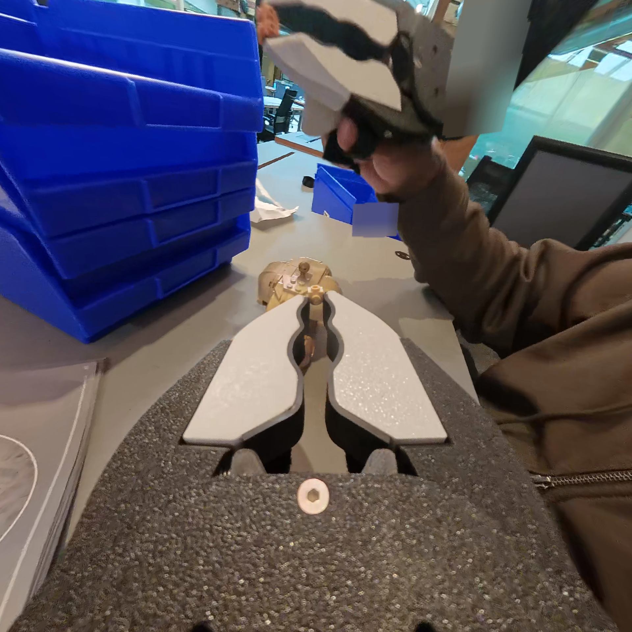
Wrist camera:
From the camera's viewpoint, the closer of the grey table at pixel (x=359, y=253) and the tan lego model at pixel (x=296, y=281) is the tan lego model.
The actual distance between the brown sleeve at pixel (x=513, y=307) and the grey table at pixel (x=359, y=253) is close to 248 millimeters.
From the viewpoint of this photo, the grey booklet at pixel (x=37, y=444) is 153 millimeters away.
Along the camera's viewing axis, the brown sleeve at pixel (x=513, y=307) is 352 millimeters out.
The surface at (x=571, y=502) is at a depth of 201 millimeters.
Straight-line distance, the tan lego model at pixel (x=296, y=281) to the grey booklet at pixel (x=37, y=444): 193 millimeters.
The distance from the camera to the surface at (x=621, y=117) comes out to 1962 millimeters.
